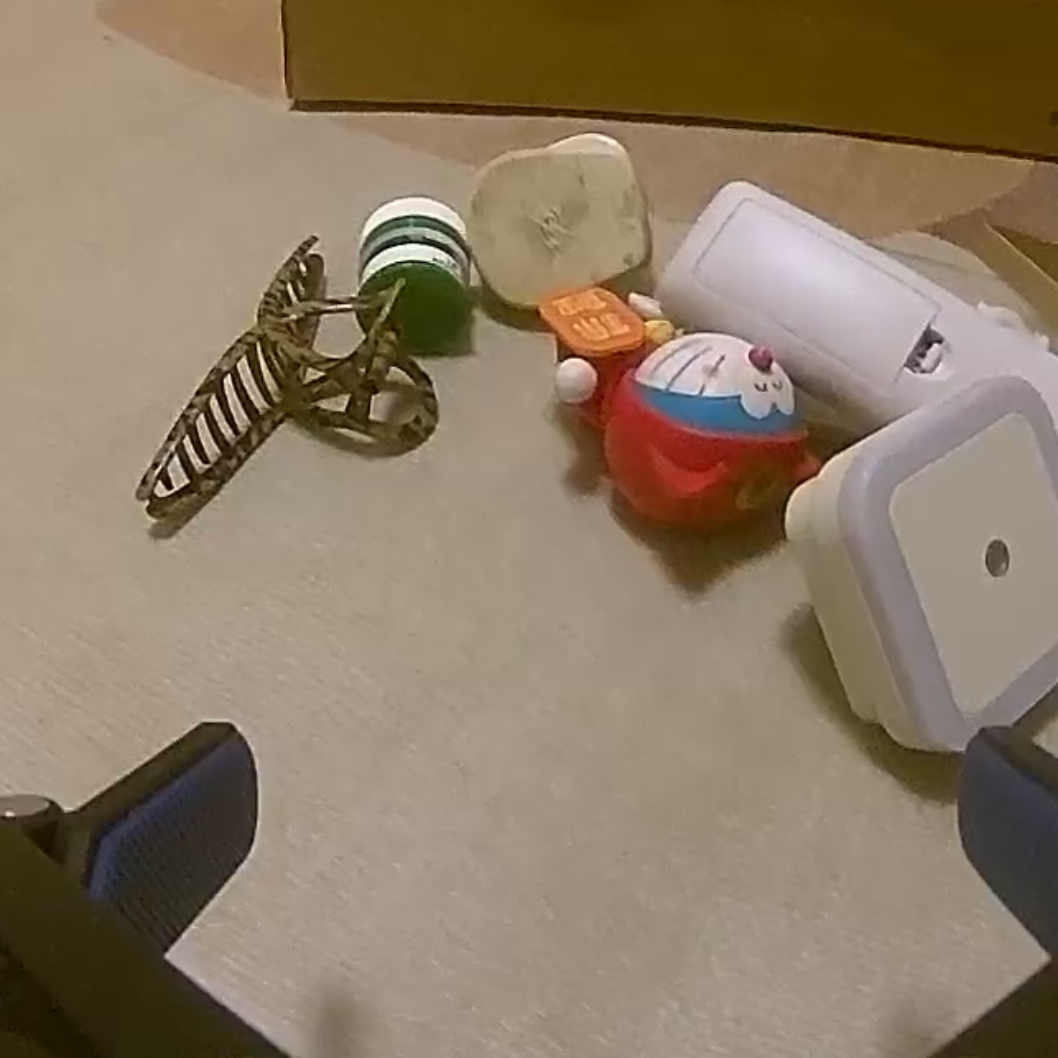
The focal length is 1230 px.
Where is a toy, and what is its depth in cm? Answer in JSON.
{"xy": [703, 430], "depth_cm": 26.4}
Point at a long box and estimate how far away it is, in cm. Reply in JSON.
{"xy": [728, 35], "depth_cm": 41.2}
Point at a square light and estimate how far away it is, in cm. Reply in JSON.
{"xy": [966, 561], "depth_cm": 23.2}
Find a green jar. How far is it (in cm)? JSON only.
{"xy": [418, 257], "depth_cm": 31.6}
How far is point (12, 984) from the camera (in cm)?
7.2
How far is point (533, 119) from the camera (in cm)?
43.3
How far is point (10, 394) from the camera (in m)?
0.304
